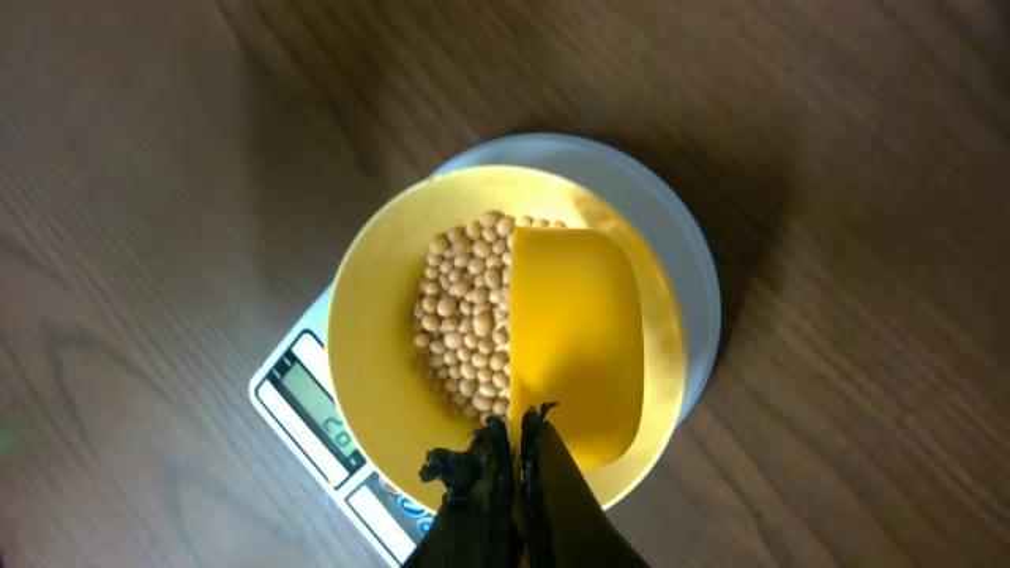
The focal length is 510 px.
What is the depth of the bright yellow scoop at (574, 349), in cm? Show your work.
Physical size ≈ 3.2 cm
Edge pixels: (512, 349), (643, 349)
Size in the image = 643 − 512 = 131 px
Depth = focal length × physical size ÷ size in the image = 510 × 3.2 ÷ 131 = 12.5 cm
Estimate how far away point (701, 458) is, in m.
0.234
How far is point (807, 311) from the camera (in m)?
0.219
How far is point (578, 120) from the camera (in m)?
0.233
